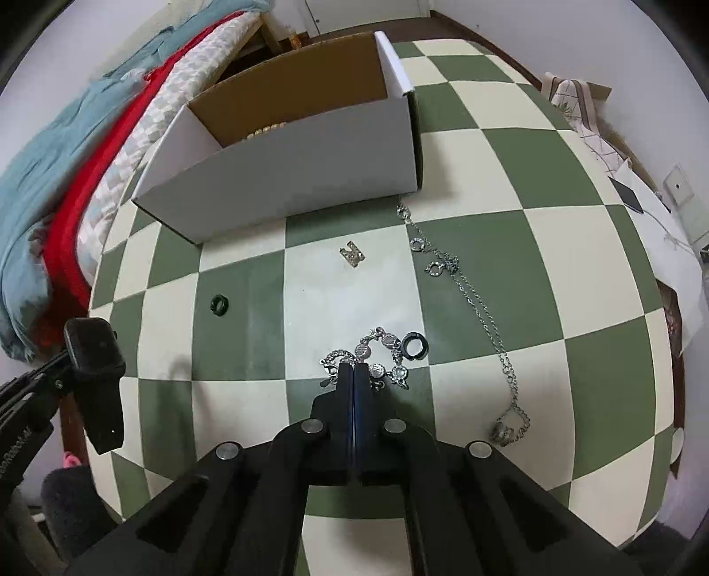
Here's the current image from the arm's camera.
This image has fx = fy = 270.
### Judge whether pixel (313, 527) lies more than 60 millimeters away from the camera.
Yep

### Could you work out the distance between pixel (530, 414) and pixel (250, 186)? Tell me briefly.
The 3D distance between pixel (530, 414) and pixel (250, 186) comes to 197 millimeters.

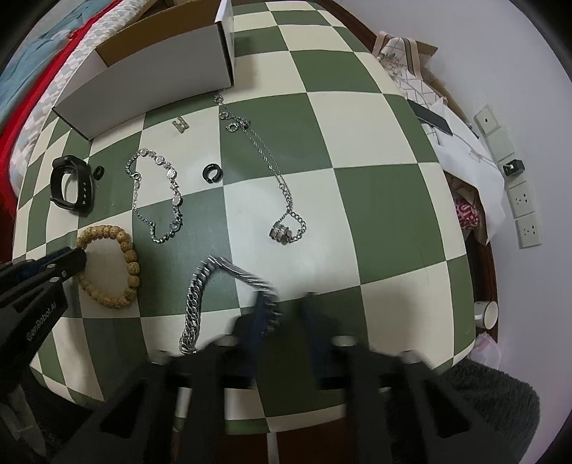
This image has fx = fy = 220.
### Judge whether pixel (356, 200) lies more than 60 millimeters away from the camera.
Yep

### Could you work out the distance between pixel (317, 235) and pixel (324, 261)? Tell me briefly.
The 3D distance between pixel (317, 235) and pixel (324, 261) comes to 16 millimeters.

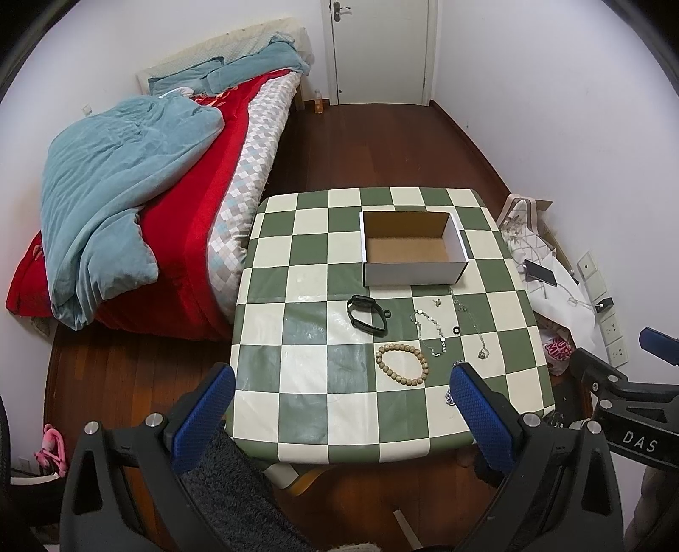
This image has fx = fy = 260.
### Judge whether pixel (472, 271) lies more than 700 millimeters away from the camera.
Nope

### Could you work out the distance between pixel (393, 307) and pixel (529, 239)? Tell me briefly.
The 3D distance between pixel (393, 307) and pixel (529, 239) comes to 802 millimeters.

